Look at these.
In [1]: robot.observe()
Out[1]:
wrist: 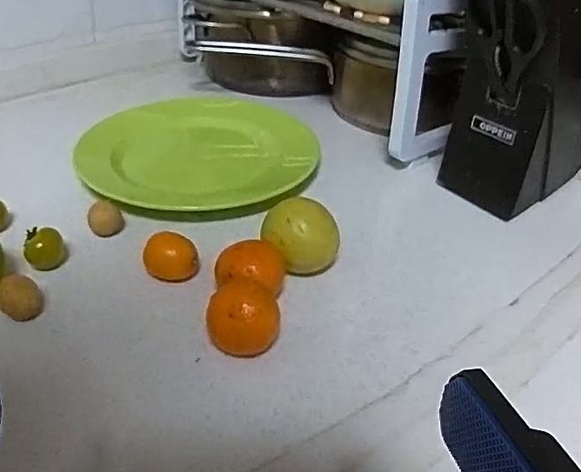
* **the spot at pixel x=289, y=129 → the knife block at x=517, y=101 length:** 22.0 centimeters
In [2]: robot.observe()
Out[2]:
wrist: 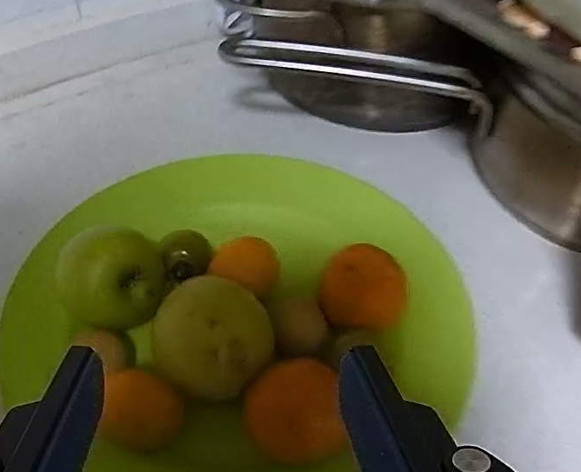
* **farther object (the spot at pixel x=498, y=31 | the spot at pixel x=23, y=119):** The spot at pixel x=23, y=119
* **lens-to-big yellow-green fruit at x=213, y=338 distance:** 19.4 centimeters
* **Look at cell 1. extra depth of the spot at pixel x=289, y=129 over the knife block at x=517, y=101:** 11.8 centimeters
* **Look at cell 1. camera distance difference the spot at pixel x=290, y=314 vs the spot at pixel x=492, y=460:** 24.1 centimeters
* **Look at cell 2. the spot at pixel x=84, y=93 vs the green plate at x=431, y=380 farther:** The spot at pixel x=84, y=93
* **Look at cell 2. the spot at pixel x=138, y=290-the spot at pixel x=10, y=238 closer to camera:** The spot at pixel x=138, y=290
